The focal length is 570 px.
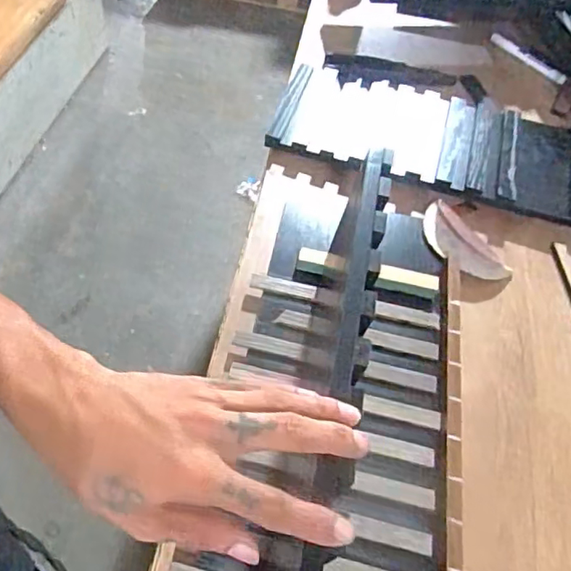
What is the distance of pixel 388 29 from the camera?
3.216 ft

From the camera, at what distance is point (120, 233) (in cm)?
180.7

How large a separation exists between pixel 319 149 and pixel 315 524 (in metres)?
0.545

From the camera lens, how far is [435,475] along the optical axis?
53.8 centimetres

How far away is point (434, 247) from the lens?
685 millimetres

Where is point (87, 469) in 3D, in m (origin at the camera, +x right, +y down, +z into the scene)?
(-0.102, 0.093, 0.285)

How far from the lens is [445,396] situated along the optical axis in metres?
0.577

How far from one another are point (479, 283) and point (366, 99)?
33.4cm

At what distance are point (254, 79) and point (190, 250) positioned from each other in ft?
2.863

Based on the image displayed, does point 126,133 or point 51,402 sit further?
point 126,133

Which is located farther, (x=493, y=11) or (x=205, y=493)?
(x=493, y=11)

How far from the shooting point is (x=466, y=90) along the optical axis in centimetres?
87.0

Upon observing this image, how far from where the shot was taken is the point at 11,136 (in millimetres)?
1786

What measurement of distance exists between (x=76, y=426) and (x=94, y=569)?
114.4 centimetres

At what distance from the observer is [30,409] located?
0.294 metres

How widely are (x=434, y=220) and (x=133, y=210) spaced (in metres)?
1.380

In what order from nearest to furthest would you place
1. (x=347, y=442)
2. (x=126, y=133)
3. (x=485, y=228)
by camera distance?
(x=347, y=442) < (x=485, y=228) < (x=126, y=133)

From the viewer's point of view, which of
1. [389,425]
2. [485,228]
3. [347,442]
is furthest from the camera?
[485,228]

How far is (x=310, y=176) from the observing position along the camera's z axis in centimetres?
74.2

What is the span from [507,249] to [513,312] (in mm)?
85

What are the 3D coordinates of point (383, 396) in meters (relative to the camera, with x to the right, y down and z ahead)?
(0.090, 0.105, 0.574)

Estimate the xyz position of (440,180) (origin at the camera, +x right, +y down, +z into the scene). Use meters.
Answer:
(0.188, -0.134, 0.737)

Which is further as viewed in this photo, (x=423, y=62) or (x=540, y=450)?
(x=423, y=62)
